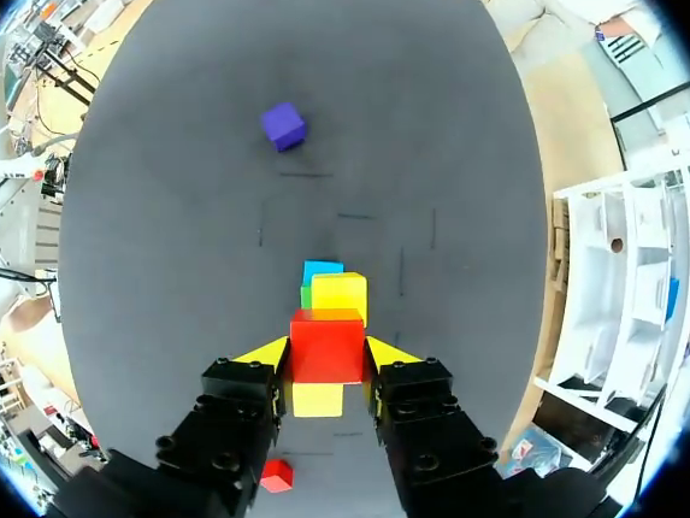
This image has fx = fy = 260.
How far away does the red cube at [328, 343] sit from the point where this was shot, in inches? approximately 4 in
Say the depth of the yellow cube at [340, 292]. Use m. approximately 0.14 m
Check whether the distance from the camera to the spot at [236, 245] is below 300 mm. yes
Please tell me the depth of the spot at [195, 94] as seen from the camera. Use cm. approximately 21 cm
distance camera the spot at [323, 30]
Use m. approximately 0.22 m
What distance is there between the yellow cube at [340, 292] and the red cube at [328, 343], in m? approximately 0.04 m
